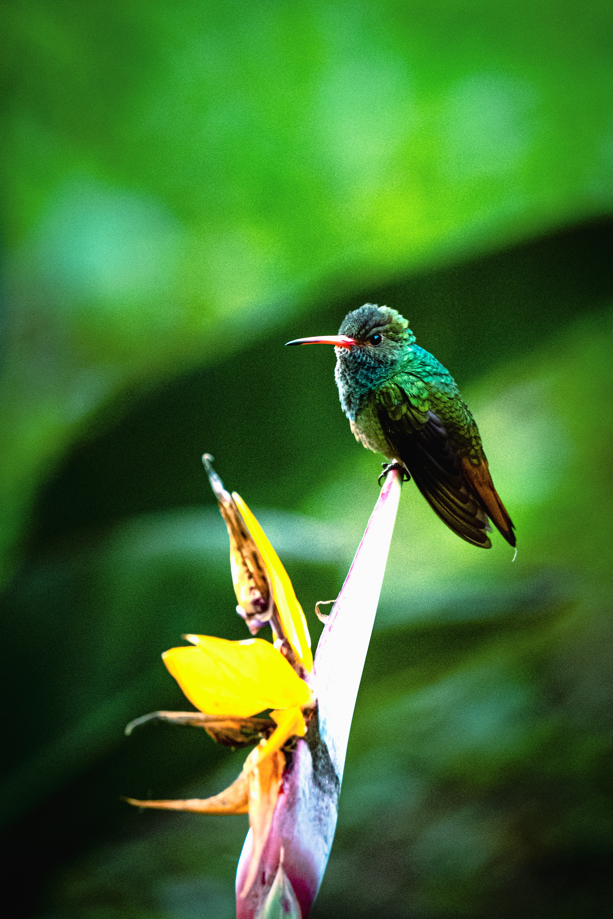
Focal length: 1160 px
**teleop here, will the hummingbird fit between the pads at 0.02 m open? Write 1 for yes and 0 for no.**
0

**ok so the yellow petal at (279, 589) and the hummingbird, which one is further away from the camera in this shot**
The hummingbird.

